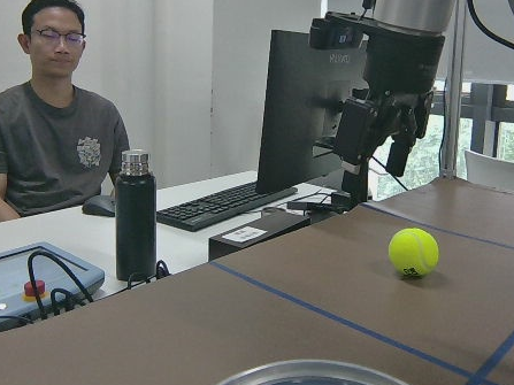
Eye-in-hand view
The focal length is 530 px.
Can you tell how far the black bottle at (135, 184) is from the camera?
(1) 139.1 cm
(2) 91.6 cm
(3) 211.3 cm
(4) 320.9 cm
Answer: (2)
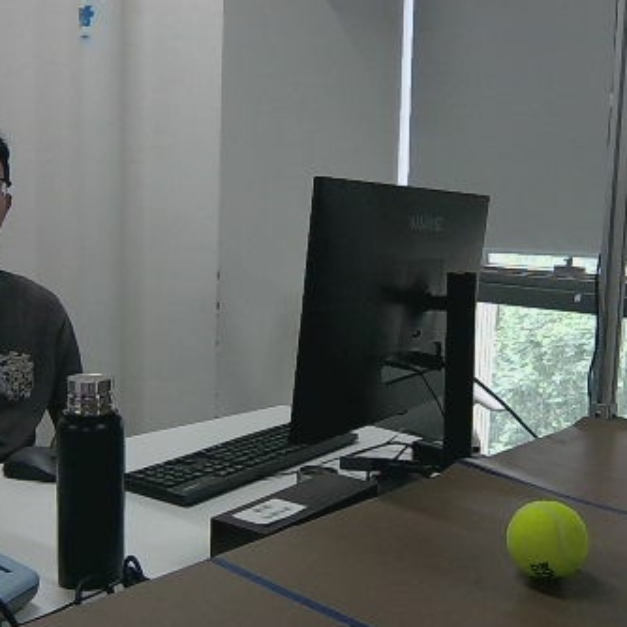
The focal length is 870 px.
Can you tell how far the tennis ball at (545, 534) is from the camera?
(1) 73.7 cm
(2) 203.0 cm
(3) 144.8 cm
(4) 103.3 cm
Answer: (1)
